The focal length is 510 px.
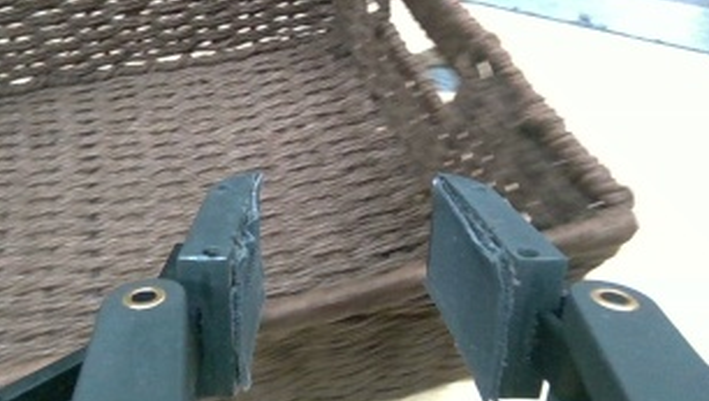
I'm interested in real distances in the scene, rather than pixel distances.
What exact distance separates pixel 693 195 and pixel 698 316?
0.077 m

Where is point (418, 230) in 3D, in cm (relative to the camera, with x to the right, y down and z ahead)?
(3.4, 1.6, 28.0)

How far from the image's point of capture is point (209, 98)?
0.326 metres

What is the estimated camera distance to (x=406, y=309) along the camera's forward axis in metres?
0.177

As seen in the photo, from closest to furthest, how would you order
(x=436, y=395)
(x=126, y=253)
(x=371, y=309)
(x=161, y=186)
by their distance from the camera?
(x=371, y=309) < (x=436, y=395) < (x=126, y=253) < (x=161, y=186)

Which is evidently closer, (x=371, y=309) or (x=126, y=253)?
(x=371, y=309)

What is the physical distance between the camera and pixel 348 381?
0.686ft

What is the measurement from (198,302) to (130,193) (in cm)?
23.3

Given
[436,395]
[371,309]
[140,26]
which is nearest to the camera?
[371,309]

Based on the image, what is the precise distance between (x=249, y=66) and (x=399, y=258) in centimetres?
17.5

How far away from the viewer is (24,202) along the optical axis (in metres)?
0.270

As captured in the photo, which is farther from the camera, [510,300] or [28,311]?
[28,311]

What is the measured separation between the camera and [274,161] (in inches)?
11.85

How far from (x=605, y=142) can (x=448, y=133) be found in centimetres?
12.4

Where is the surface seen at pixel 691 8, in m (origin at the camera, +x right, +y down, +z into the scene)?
(0.917, -0.528, 1.451)

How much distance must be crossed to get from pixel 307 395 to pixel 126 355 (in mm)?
167

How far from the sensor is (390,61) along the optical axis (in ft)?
0.995

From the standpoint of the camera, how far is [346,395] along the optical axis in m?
0.218

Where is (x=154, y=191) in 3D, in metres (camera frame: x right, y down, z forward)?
(-0.115, -0.005, 0.279)

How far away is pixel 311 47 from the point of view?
1.176 ft

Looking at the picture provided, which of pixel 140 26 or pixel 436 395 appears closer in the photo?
pixel 436 395

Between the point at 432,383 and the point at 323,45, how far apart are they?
238mm

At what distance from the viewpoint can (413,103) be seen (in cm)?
28.8
